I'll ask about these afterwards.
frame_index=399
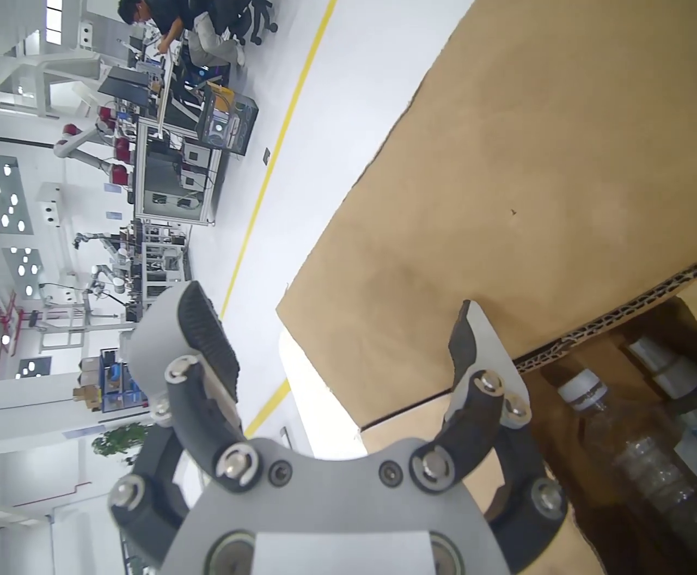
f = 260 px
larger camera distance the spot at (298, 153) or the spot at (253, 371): The spot at (253, 371)
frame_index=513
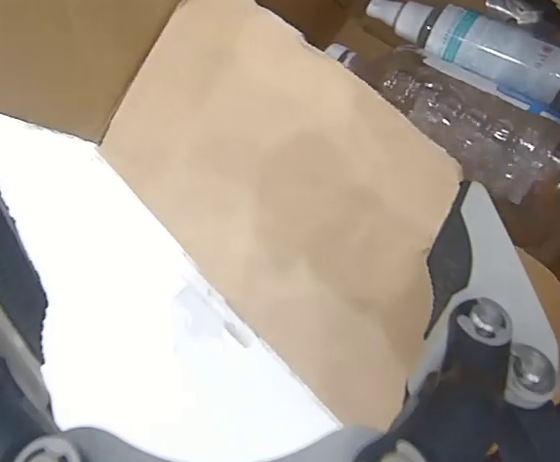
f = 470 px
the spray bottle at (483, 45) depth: 0.28 metres
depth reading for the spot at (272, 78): 0.21 metres
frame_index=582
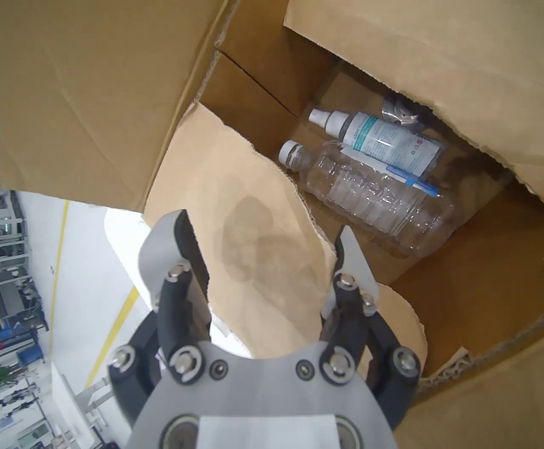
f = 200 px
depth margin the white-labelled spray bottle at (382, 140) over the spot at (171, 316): 0.12 metres
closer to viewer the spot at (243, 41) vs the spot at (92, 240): The spot at (243, 41)
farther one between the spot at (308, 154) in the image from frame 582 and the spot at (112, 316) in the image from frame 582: The spot at (112, 316) in the image from frame 582
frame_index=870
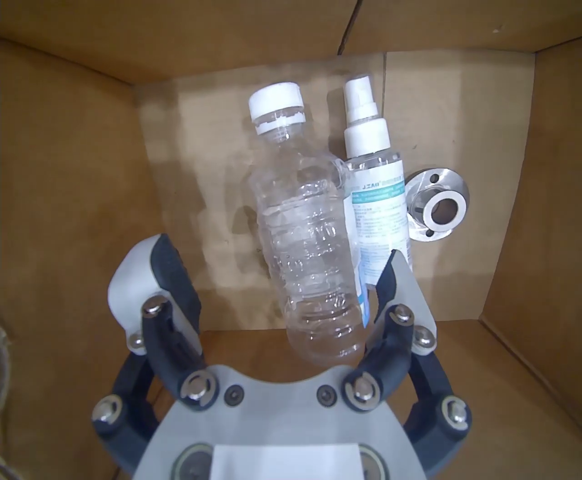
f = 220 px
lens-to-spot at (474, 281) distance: 0.21 metres
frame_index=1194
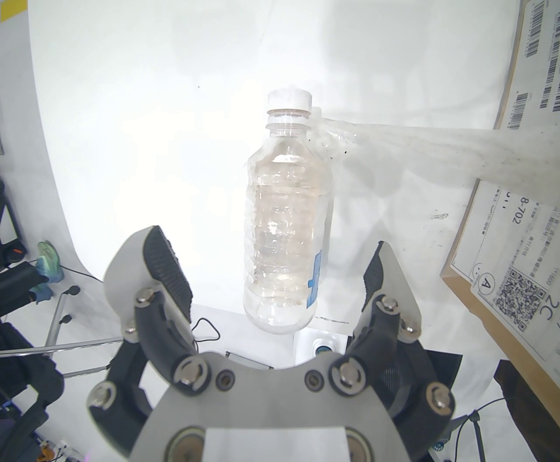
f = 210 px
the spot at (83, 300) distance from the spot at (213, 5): 1.83 metres
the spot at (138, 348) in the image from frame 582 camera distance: 0.07 metres
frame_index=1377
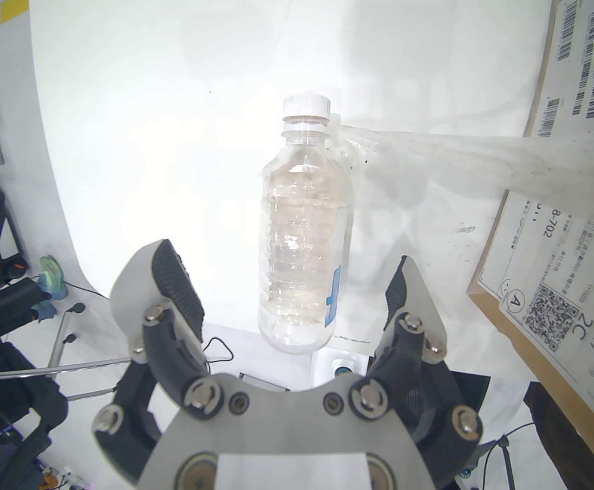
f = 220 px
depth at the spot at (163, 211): 0.23 metres
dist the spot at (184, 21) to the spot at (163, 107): 0.07 metres
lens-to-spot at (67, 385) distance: 1.68 metres
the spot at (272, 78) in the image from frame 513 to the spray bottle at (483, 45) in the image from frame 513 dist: 0.15 metres
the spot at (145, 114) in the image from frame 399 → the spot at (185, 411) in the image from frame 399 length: 3.26 metres
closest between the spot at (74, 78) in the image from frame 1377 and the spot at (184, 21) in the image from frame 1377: The spot at (184, 21) in the image from frame 1377
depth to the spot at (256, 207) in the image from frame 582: 0.13 metres
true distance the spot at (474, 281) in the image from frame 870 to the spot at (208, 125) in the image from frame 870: 0.30 metres
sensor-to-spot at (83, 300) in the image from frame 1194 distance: 1.34 metres
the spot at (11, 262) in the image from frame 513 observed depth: 0.10 metres
